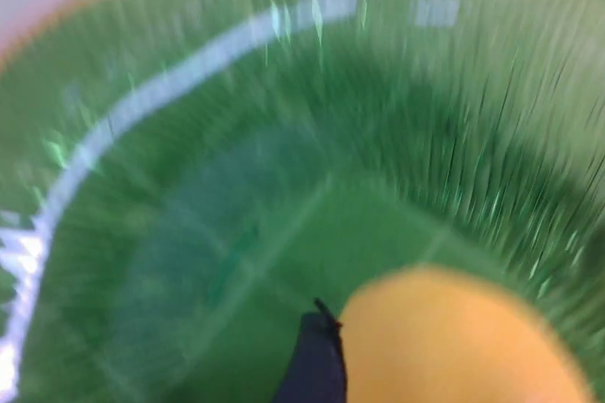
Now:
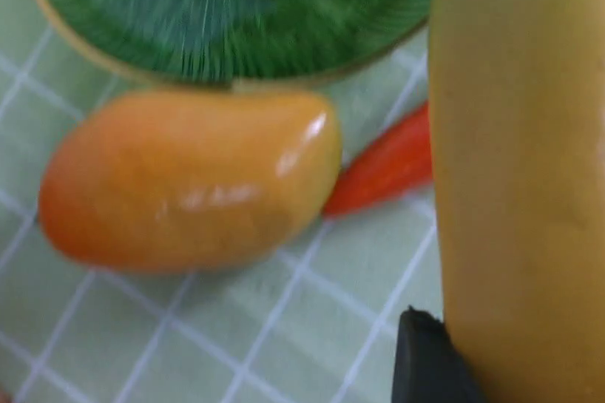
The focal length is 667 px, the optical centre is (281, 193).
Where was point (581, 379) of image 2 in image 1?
moved
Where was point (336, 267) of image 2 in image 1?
out of view
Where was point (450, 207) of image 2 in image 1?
moved
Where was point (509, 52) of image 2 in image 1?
moved
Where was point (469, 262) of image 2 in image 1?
moved
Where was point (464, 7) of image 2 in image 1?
moved
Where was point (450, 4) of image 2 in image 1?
moved
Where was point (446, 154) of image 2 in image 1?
moved
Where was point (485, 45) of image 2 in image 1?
moved
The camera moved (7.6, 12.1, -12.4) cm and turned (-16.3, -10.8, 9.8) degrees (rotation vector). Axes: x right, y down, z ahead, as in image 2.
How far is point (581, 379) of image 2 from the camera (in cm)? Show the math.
Same point in image 1: it moved, so can't triangulate
Depth ≈ 8.3 cm
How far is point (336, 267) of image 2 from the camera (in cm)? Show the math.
Same point in image 1: out of view, so can't triangulate
Depth ≈ 25.0 cm
